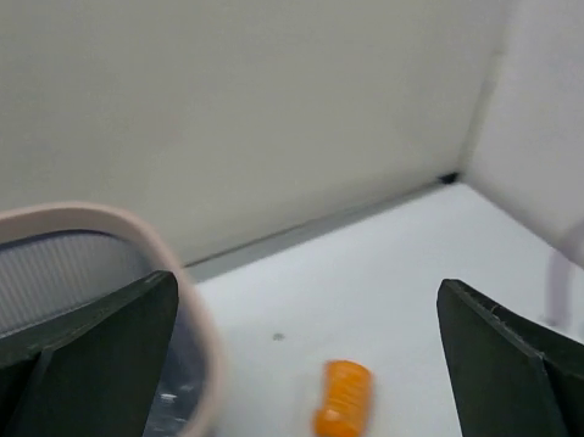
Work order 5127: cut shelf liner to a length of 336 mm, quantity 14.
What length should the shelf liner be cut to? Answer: 336 mm
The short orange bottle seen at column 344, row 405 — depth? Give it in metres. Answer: 0.527 metres
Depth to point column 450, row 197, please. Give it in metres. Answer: 0.939 metres
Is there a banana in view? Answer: No, there isn't.
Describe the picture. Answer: A blurry close view from a gripper with two dark fingers shows a white surface with a small orange object on it, a pale-rimmed container on the left, and plain light walls behind.
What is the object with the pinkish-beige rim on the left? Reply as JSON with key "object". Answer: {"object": "basket or bin"}
